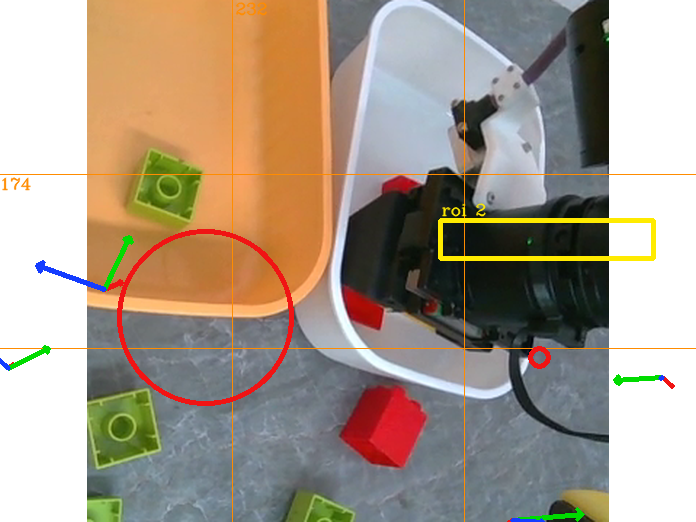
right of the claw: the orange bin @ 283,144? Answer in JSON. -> {"estimate": false}
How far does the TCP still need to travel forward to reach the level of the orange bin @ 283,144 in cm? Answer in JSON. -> {"estimate_cm": 28.0}
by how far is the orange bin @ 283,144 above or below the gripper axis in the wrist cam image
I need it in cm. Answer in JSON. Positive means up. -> {"up_cm": 1.0}
